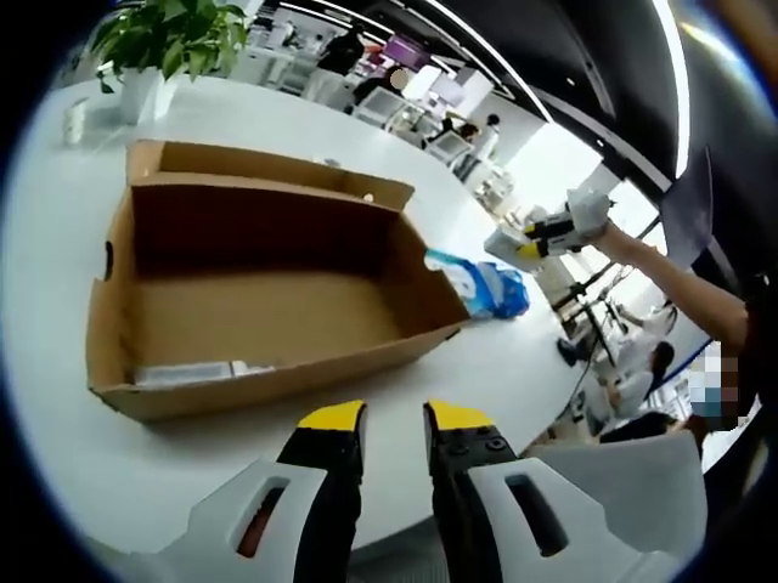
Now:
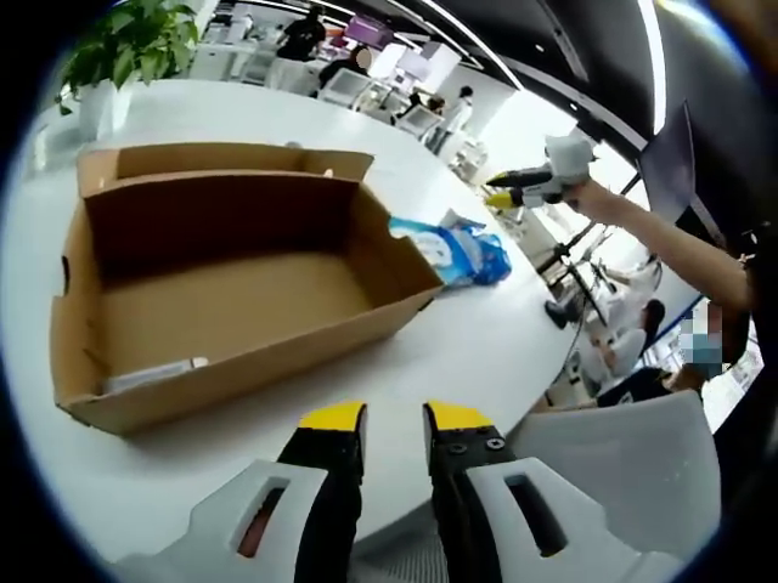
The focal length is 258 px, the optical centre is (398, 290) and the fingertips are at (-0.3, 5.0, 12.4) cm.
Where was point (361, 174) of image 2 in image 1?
[401, 204]
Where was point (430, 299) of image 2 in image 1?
[457, 330]
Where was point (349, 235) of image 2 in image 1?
[384, 262]
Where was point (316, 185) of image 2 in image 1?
[358, 210]
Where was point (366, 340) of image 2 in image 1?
[391, 364]
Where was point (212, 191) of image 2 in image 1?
[260, 204]
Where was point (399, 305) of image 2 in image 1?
[429, 335]
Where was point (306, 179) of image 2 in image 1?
[349, 203]
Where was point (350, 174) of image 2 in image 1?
[391, 203]
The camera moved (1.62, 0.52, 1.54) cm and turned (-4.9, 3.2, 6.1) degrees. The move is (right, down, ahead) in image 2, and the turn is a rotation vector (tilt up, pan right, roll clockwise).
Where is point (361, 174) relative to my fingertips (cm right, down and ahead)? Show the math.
Same point in image 1: (401, 204)
Lens distortion: too large to triangulate
Depth by eye ≈ 27.5 cm
Right of the camera ≈ -4.2 cm
Down from the camera ≈ -13.4 cm
Offset = (right, down, depth) − fingertips = (-4.2, -13.4, 27.5) − (-0.3, 5.0, 12.4) = (-3.9, -18.4, 15.1) cm
Would the fingertips close on that exact spot? no
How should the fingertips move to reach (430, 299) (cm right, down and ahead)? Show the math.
Same point in image 1: (457, 330)
Lens distortion: too large to triangulate
Depth by eye ≈ 23.4 cm
Right of the camera = (x − centre x) × depth ÷ focal length = (430 − 398) × 23.4 ÷ 258 = 2.9 cm
Down from the camera = (y − centre y) × depth ÷ focal length = (299 − 290) × 23.4 ÷ 258 = 0.8 cm
Offset = (right, down, depth) − fingertips = (2.9, 0.8, 23.4) − (-0.3, 5.0, 12.4) = (3.2, -4.2, 11.0) cm
Would the fingertips close on that exact spot? no
